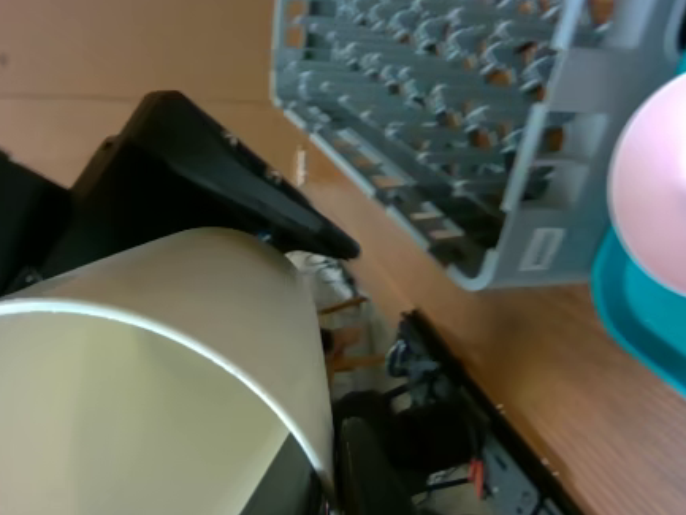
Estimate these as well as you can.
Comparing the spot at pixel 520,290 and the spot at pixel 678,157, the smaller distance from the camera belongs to the spot at pixel 678,157.
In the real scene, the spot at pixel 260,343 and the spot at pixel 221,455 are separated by 69 millimeters, point to point.
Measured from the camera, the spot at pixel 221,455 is 134 millimeters away.
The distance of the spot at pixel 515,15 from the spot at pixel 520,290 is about 227 millimeters.
